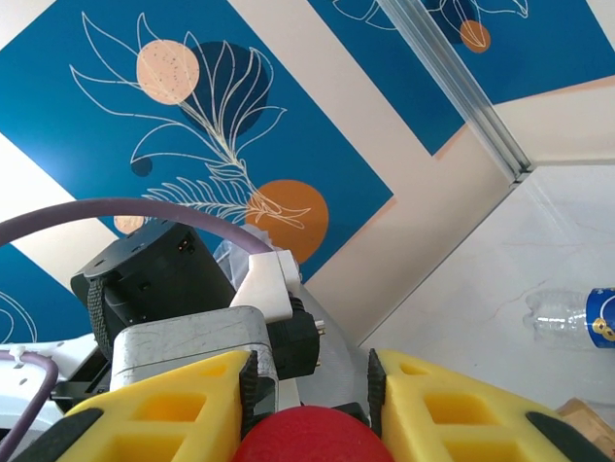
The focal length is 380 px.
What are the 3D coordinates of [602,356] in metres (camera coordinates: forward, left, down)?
(0.375, -0.293, 0.124)

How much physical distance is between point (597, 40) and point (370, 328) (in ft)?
1.870

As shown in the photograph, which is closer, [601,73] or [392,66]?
[601,73]

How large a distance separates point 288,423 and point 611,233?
559 millimetres

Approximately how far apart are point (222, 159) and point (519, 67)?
0.510 meters

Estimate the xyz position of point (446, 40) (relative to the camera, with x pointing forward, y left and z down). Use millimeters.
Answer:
(688, -252, -346)

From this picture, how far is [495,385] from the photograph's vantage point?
1.423 feet

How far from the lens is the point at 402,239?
0.761m

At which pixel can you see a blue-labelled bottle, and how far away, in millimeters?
(580, 319), 366 millimeters

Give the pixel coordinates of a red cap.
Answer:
(303, 441)

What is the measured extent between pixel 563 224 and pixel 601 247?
8.3 centimetres

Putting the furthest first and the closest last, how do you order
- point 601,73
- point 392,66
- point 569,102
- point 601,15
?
1. point 392,66
2. point 569,102
3. point 601,73
4. point 601,15

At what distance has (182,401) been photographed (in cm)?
7.2

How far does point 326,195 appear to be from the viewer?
71.6cm

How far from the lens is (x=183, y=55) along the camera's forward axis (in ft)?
2.068

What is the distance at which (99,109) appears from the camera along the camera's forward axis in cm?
61.4

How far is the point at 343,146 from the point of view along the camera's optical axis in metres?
0.710

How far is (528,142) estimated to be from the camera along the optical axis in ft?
2.365

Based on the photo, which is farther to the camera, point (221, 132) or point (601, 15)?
point (221, 132)
